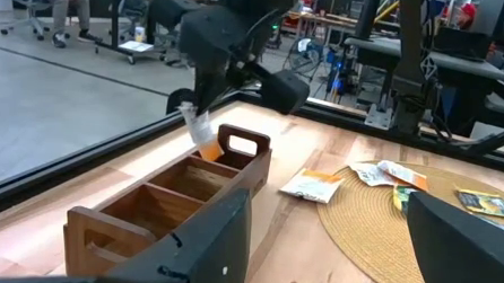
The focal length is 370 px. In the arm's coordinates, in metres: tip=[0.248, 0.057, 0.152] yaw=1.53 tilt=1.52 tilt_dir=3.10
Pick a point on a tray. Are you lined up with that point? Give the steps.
Tray: pixel (163, 206)
Going straight down, the gripper lands: below the picture
Gap right in the picture ≈ -0.123 m
Gap up in the picture ≈ 0.220 m
Picture right, in the arm's axes = (cos(yaw), sin(yaw)) = (cos(1.53), sin(1.53)) = (0.041, 0.999)
Picture up, in the arm's axes = (-sin(yaw), cos(yaw)) = (-0.999, 0.041)
Move = gap right × picture right + gap up × picture up = -0.123 × (0.041, 0.999) + 0.220 × (-0.999, 0.041) = (-0.225, -0.114) m
Goal = tip + move = (0.248, 0.057) + (-0.225, -0.114) = (0.023, -0.057) m
Distance to move = √((-0.225)² + (-0.114)²) = 0.252 m
Lined up (within 0.02 m)? 0.252 ≥ 0.02, so no
